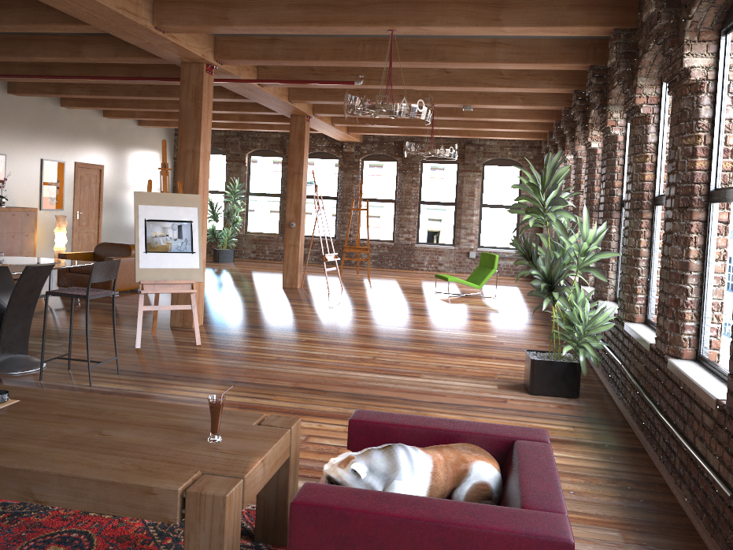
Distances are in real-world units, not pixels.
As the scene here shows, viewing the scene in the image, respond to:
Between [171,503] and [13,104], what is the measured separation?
451 inches

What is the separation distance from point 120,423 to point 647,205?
444 cm

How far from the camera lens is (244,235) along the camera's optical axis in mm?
17686

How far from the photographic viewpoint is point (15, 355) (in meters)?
6.00

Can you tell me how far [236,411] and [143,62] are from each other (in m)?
6.30

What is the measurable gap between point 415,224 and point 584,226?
11293mm

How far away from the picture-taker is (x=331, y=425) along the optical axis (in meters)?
4.92

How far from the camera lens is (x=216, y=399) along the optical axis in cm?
281

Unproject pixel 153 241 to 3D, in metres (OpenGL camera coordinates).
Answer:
(-2.20, 0.35, -7.19)

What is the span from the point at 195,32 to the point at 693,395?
5340mm

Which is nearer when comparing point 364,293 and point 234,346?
point 234,346

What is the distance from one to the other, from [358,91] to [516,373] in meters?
3.07

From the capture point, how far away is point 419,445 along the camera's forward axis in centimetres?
304

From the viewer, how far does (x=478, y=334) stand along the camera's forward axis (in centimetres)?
884

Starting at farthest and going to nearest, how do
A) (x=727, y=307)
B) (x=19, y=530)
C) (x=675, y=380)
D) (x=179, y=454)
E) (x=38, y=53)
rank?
(x=38, y=53) > (x=675, y=380) > (x=727, y=307) > (x=19, y=530) > (x=179, y=454)

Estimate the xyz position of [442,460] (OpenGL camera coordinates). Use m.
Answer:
(0.29, -0.70, -2.70)

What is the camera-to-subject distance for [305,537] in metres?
2.22

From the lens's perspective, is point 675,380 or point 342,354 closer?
point 675,380

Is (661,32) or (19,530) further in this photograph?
(661,32)

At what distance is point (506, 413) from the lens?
17.8 ft

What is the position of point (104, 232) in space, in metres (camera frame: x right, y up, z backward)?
(-5.64, 0.91, -14.95)

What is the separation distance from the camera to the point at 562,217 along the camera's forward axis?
5885 millimetres

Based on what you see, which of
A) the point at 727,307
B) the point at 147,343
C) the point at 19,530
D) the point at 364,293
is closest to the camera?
the point at 19,530
